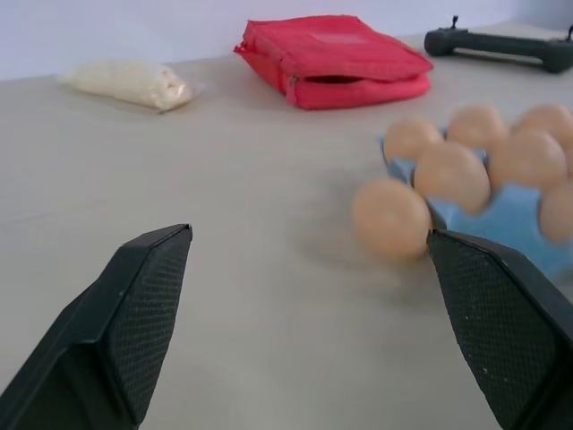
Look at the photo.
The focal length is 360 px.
how far away is the eggs at [391, 218] from the camera in this shot
Tell me briefly.
Answer: The eggs at [391, 218] sits about 0.173 m away.
What's the distance to the egg carton at [501, 216] from the camera position? Tell me briefly.
Answer: Somewhere near 0.176 m.
If you measured from the camera, how much farther would the surface at [368, 37] be than the surface at [472, 145]? Tell me briefly.
Answer: 0.256 m, approximately.
Work out whether the surface at [431, 238] or the surface at [74, 302] is the more distant one. Tell me briefly.
Answer: The surface at [431, 238] is further.
